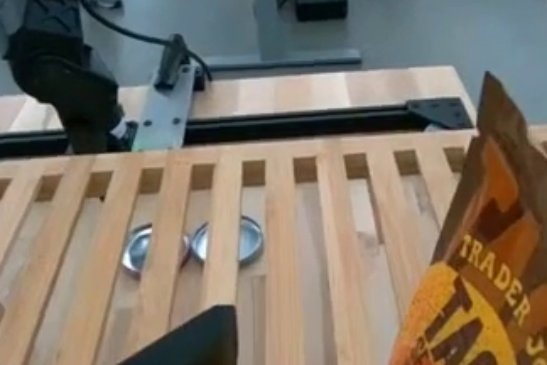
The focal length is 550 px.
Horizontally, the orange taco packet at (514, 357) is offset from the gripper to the right.
